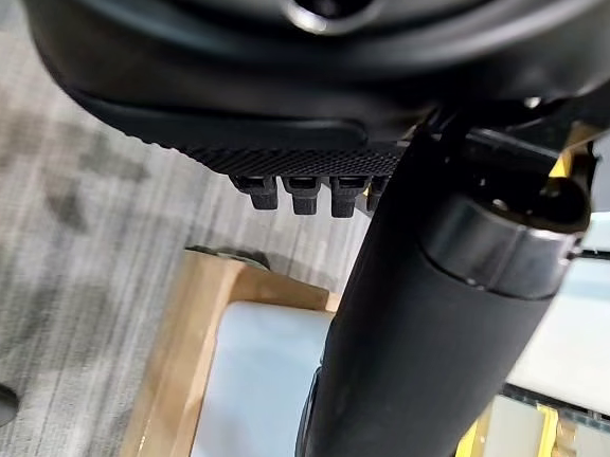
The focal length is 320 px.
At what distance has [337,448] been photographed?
0.241ft

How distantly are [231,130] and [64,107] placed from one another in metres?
0.70

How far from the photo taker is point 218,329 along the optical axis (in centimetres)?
58.3

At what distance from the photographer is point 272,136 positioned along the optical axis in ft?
0.22

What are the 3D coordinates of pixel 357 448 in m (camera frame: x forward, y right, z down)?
(0.071, 0.012, 0.050)

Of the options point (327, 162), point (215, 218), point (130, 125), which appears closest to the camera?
point (130, 125)

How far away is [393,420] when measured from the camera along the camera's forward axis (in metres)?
0.07

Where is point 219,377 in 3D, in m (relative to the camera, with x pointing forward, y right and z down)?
(0.548, -0.143, 0.253)

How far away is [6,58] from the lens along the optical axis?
549 mm

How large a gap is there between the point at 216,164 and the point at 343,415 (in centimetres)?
7.5

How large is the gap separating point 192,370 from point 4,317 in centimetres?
30.6

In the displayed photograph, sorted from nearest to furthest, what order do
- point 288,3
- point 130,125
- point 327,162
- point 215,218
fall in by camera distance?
1. point 288,3
2. point 130,125
3. point 327,162
4. point 215,218

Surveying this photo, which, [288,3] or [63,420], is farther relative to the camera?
[63,420]

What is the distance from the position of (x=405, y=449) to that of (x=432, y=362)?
0.082 feet

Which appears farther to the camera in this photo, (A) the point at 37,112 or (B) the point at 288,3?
(A) the point at 37,112

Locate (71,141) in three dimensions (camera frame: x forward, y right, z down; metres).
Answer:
(0.605, -0.412, -0.154)

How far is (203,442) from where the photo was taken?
1.759ft

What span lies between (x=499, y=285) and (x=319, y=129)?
0.141 ft

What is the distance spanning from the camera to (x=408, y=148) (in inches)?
2.41

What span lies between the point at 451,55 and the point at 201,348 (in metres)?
0.62

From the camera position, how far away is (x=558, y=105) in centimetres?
5.0

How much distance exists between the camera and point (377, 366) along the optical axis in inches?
2.46

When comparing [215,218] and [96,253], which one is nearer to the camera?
[96,253]
